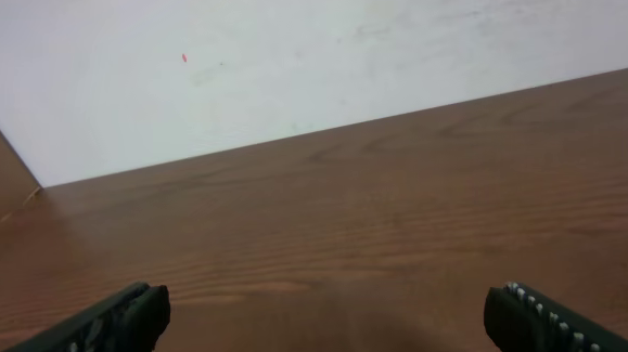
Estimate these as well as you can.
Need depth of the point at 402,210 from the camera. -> 0.384 m from the camera.
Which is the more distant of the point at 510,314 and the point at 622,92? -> The point at 622,92, by depth.
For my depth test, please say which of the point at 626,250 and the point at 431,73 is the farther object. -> Looks like the point at 431,73.
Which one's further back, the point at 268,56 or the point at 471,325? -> The point at 268,56 is further away.
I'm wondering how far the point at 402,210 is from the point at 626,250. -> Around 0.194 m.
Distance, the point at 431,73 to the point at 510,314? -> roughly 0.549 m
